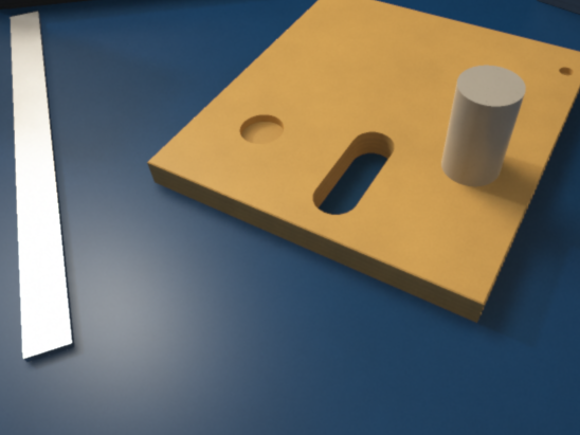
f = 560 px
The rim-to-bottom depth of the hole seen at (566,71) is 0.3 cm.
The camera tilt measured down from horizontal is 49°.
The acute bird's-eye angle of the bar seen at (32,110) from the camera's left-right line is 71°.
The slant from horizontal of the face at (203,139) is 0°.
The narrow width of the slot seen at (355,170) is 2.0 cm.
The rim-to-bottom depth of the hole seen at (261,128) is 0.4 cm.
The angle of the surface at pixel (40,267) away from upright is 90°.
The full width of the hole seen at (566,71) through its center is 0.7 cm.
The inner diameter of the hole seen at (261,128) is 2.1 cm.
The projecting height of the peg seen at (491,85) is 4.3 cm.
